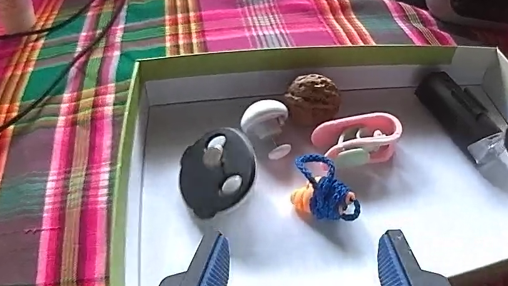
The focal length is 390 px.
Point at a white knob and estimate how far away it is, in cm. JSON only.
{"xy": [264, 117], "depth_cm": 19.6}
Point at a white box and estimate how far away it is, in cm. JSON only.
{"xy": [428, 255], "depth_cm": 17.4}
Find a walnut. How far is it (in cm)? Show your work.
Position in the image: (313, 98)
Edges: (306, 74), (318, 124)
Apparent span = √((318 − 306)² + (124 − 74)²) = 51 px
Actual span ≈ 2.7 cm
Depth = focal length × actual span / apparent span = 390 × 2.7 / 51 = 20.6 cm
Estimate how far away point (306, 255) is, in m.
0.170
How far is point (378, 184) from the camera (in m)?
0.200
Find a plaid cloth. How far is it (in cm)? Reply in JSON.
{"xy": [9, 193], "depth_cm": 17.2}
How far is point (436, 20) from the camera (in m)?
0.331
